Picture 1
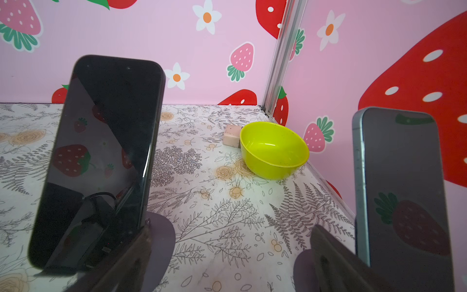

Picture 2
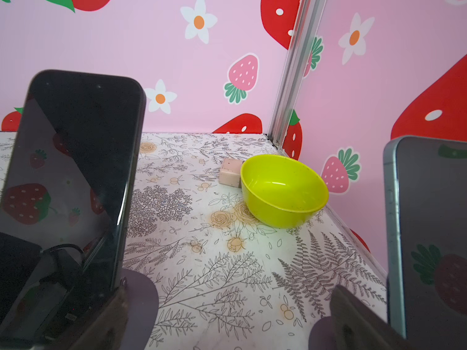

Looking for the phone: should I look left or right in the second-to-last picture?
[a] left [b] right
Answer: a
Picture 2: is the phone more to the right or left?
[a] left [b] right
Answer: a
